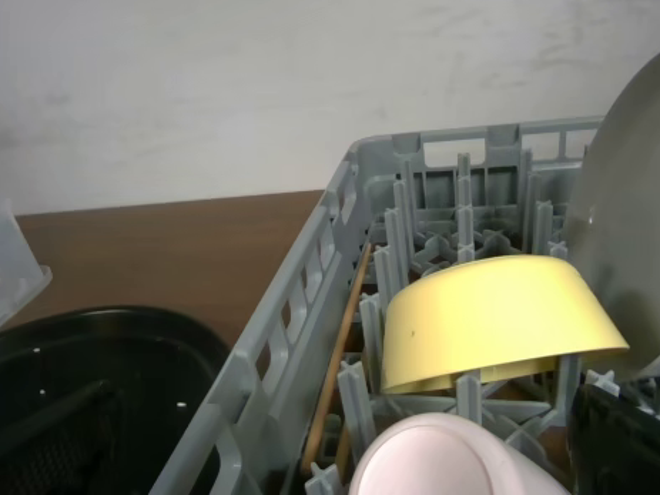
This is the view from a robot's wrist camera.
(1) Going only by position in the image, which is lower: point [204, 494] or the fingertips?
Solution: Point [204, 494] is lower in the image.
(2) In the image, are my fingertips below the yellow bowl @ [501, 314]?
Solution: Yes.
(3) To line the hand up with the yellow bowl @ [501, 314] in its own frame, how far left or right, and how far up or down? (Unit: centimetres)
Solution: You'd move 6.7cm to the right and 4.2cm down.
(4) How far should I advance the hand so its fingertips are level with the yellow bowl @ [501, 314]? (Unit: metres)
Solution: About 0.096m along the axis.
